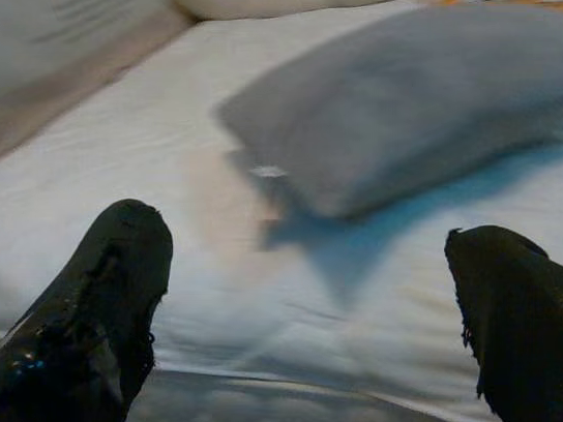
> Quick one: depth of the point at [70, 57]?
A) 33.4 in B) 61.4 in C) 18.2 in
A
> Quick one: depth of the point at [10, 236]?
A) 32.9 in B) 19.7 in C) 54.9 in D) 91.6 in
B
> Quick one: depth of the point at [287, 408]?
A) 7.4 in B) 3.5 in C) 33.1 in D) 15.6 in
D
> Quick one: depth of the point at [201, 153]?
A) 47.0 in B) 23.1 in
B
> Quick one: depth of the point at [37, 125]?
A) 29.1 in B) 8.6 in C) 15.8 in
A
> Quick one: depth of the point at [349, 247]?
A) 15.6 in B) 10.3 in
A
